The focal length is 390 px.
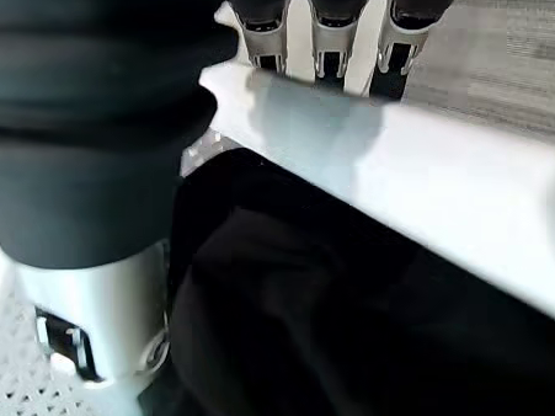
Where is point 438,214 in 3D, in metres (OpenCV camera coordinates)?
(0.033, 0.001, 0.078)

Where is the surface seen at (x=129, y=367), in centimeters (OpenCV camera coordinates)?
(-3.1, 3.4, 8.4)

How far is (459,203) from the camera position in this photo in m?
0.07

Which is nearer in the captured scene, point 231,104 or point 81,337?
point 81,337

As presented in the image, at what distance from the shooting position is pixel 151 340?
0.276 feet

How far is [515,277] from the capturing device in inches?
2.76

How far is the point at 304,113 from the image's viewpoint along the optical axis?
10.6 cm

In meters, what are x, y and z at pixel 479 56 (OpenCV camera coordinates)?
(0.359, -0.270, 0.679)

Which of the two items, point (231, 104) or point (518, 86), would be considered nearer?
point (231, 104)

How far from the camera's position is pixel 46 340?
7.7cm

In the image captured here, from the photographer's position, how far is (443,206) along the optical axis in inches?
3.05

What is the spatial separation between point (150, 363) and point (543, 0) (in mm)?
784

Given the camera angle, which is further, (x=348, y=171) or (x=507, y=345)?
(x=507, y=345)

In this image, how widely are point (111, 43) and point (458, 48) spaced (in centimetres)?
79.9

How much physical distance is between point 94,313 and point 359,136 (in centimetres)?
6.7

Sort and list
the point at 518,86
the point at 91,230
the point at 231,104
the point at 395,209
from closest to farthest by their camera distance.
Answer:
the point at 91,230, the point at 395,209, the point at 231,104, the point at 518,86

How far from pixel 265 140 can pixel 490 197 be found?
0.223 feet

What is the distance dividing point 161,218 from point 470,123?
2.53 inches

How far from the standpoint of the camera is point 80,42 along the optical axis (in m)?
0.04

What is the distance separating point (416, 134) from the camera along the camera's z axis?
0.272ft

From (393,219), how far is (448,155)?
0.02 m

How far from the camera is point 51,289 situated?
2.74 inches

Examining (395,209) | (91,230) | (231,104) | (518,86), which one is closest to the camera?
(91,230)
